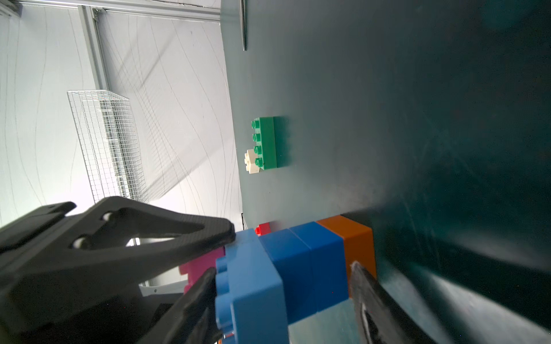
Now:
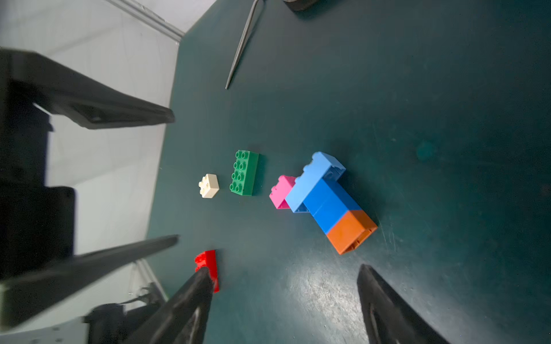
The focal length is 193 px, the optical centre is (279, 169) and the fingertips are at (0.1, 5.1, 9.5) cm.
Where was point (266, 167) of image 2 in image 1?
[288, 130]
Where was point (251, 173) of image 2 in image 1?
[270, 143]
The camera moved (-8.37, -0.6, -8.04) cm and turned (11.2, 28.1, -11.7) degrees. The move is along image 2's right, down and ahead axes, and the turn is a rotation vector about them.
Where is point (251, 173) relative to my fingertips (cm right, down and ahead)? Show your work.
Match in image 1: (270, 143)
Lens distortion: small
Without the rotation = (270, 143) rotated by (-11.2, -28.1, 11.7) degrees = (168, 168)
Disparity in x = 168 − 251 = -83 px
Pixels from centre = 168 − 279 = -111 px
Depth = (focal length × move right − pixels from centre × move ahead) / disparity = (193 × (-8.37) − (-111) × (-8.04)) / (-83) = (-1615.41 − 892.44) / (-83) = -2507.85 / (-83) = 30.2 cm
Right of the camera = (x − centre x) × depth / focal length = (251 − 279) × 30.2 / 193 = -4.4 cm
Down from the camera = (y − centre y) × depth / focal length = (173 − 169) × 30.2 / 193 = 0.6 cm
Offset = (right, down, depth) − fingertips = (-4.4, 0.6, 30.2) − (0.1, 5.1, 9.5) = (-4.5, -4.5, 20.7) cm
If I closed now, would that point be between the fingertips? no
